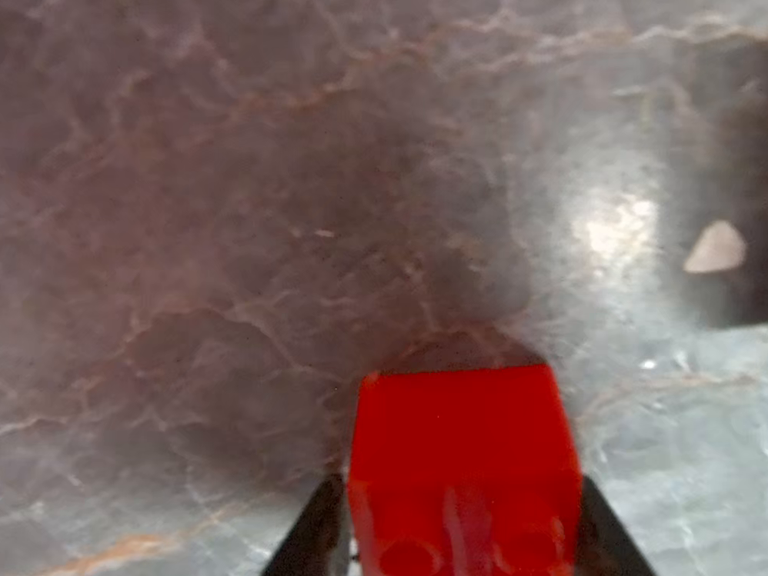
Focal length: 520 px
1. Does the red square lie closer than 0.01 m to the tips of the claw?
No.
